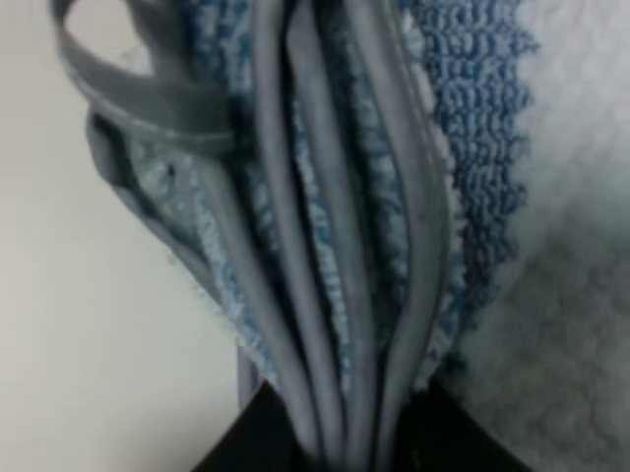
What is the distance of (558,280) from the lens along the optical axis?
0.114 metres

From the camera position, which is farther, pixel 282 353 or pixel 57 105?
pixel 57 105

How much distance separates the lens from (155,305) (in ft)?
0.496

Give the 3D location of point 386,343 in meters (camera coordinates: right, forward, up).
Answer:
(0.010, 0.087, -0.015)

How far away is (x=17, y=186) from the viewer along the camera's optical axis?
0.150 meters

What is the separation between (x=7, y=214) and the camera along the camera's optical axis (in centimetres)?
15.0

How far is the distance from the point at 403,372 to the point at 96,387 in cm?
10.1

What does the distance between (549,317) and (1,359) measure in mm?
130

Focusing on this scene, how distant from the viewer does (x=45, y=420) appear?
15.5 cm

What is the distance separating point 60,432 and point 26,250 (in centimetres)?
4.8

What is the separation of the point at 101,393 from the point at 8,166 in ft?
0.204

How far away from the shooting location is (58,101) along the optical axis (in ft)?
0.495

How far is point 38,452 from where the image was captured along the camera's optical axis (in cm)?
15.4

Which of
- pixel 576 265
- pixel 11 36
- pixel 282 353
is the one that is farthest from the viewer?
pixel 11 36

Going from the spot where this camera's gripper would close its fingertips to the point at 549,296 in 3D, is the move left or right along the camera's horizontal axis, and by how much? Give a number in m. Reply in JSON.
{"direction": "right", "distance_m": 0.040}

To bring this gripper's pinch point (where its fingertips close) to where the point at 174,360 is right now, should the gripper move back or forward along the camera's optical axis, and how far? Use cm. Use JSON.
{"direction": "forward", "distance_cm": 2.9}

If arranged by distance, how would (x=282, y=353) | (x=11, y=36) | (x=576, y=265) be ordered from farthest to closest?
(x=11, y=36)
(x=576, y=265)
(x=282, y=353)

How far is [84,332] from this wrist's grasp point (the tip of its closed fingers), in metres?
0.072

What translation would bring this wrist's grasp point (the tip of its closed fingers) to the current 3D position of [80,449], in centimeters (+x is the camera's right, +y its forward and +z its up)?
(-6.5, 3.2, -2.4)

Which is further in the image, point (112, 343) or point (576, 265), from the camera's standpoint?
point (112, 343)

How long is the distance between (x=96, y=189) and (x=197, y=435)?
6.9 cm

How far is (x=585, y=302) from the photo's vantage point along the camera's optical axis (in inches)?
4.52

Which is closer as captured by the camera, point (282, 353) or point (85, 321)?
point (282, 353)

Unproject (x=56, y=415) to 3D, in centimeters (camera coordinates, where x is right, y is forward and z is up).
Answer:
(-6.8, 15.5, -4.5)

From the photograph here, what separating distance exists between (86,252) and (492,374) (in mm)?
103

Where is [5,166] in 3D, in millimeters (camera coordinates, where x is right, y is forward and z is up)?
(-78, 150, 18)

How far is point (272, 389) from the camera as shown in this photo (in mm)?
99
